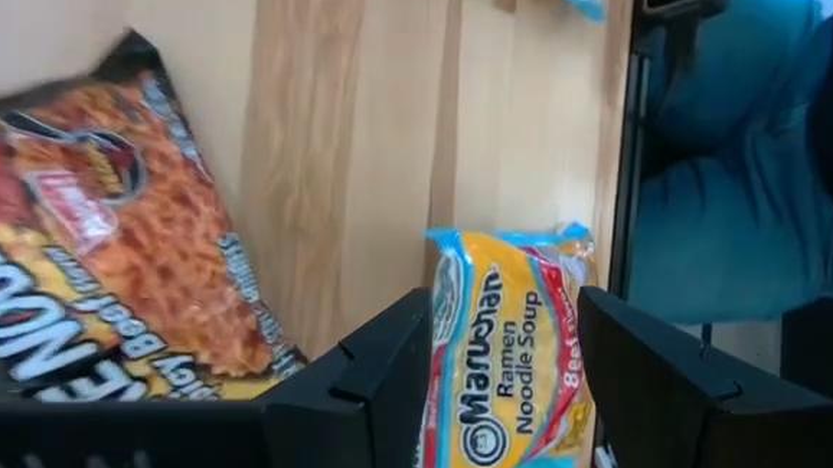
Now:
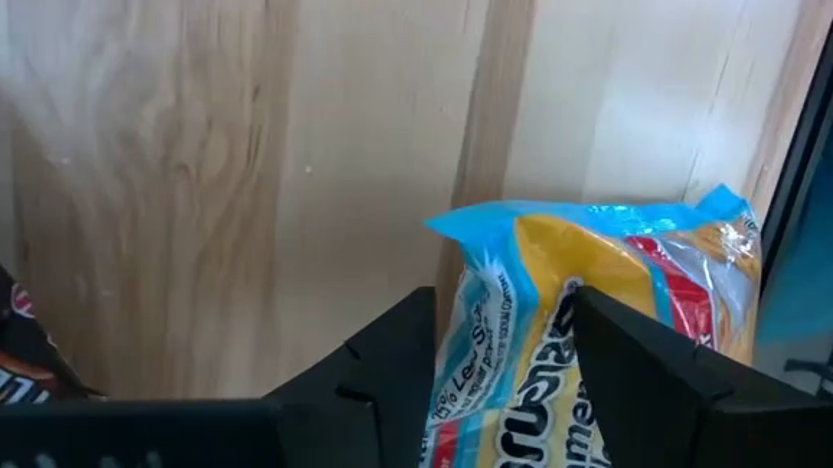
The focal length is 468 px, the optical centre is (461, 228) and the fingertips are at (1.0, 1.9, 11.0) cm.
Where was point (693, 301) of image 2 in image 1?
[553, 274]
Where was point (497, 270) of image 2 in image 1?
[454, 255]
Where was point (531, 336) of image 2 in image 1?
[474, 291]
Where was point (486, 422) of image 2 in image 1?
[454, 349]
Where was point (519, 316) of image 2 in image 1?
[466, 279]
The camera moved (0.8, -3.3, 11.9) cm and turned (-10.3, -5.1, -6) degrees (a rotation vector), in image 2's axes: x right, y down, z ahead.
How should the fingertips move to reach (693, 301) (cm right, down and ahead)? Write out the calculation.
Same point in image 1: (553, 274)
Lens distortion: small
Corrected for the turn = (553, 274) rotated by (10.3, 5.1, 6) degrees = (596, 202)
Disparity in y = 202 - 301 = -99 px
Pixels from centre = 202 - 228 = -26 px
Depth = (focal length * move down - pixels from centre * move ahead) / disparity = (468 * (-3.3) - (-26) * 11.9) / (-99) = (-1544.4 - (-309.4)) / (-99) = -1235 / (-99) = 12.5 cm
Right of the camera = (x - centre x) * depth / focal length = (693 - 461) * 12.5 / 468 = 6.2 cm
Down from the camera = (y - centre y) * depth / focal length = (301 - 228) * 12.5 / 468 = 1.9 cm
Offset = (right, down, depth) - fingertips = (6.2, 1.9, 12.5) - (1.0, 1.9, 11.0) = (5.2, 0.0, 1.5) cm
Between the fingers? no
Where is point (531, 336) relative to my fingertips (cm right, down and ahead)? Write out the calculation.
Same point in image 1: (474, 291)
Lens distortion: small
Corrected for the turn = (474, 291) rotated by (10.3, 5.1, 6) degrees = (513, 210)
Disparity in y = 210 - 336 = -126 px
Pixels from centre = 210 - 228 = -18 px
Depth = (focal length * move down - pixels from centre * move ahead) / disparity = (468 * (-3.3) - (-18) * 11.9) / (-126) = (-1544.4 - (-214.2)) / (-126) = -1330.2 / (-126) = 10.6 cm
Right of the camera = (x - centre x) * depth / focal length = (531 - 461) * 10.6 / 468 = 1.6 cm
Down from the camera = (y - centre y) * depth / focal length = (336 - 228) * 10.6 / 468 = 2.4 cm
Offset = (right, down, depth) - fingertips = (1.6, 2.4, 10.6) - (1.0, 1.9, 11.0) = (0.6, 0.5, -0.4) cm
Between the fingers? yes
